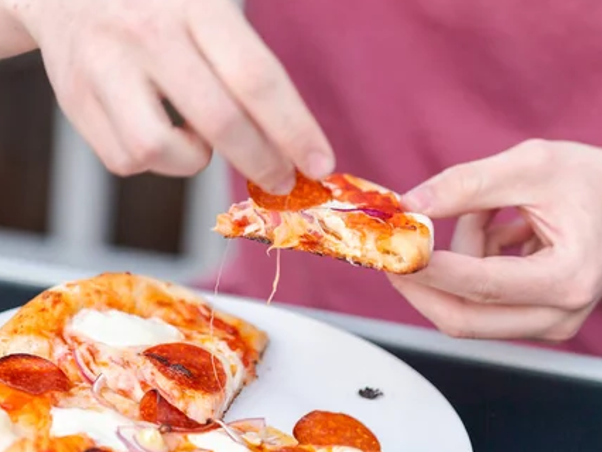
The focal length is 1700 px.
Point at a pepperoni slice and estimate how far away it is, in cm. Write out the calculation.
Location: (335, 431)
Edge pixels: (296, 424), (378, 439)
Apparent span = sqrt((378 - 296)^2 + (439 - 424)^2) = 83 px
True span ≈ 4.3 cm
Distance from the camera = focal length * true span / apparent span = 1700 * 4.3 / 83 = 88.1 cm
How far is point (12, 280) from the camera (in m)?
1.05
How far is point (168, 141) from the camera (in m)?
0.79
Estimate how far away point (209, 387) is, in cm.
89.4
